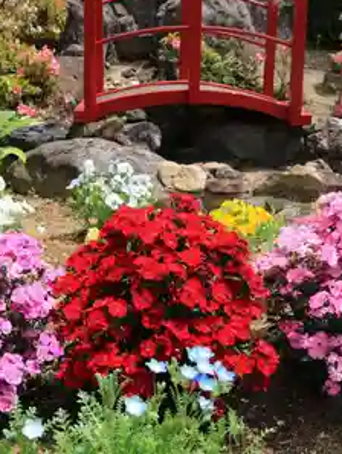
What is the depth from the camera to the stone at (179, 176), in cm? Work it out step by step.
Edges: (157, 172), (207, 179)
Actual size parallel to the image plane ≈ 41.9 cm
Size in pixels = √((207 − 157)² + (179 − 172)²) = 50 px
Focal length ≈ 780 px
Distance = focal length × actual size / size in pixels = 780 × 41.9 / 50 = 653.6 cm
